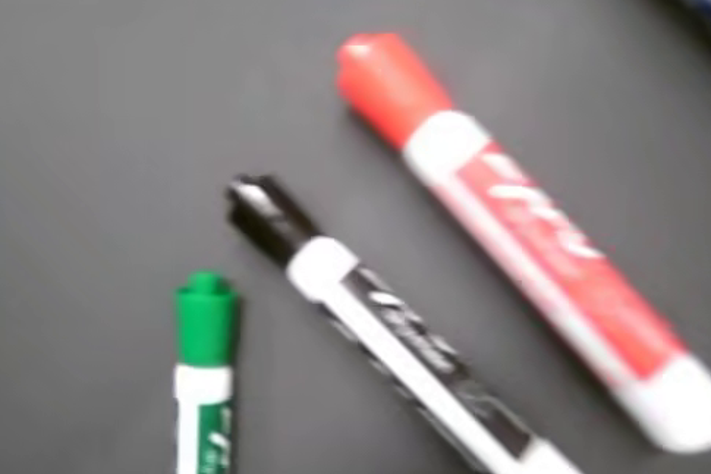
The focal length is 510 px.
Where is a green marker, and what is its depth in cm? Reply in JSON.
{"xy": [207, 458], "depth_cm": 17.1}
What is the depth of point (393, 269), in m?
0.16
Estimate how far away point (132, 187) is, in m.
0.18
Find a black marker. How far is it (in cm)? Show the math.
Pixel: (412, 349)
Opposite edges: (384, 376), (428, 332)
Apparent span = √((428 − 384)² + (376 − 332)²) = 62 px
True span ≈ 1.8 cm
Distance = focal length × true span / apparent span = 510 × 1.8 / 62 = 14.8 cm
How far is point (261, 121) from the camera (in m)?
0.16
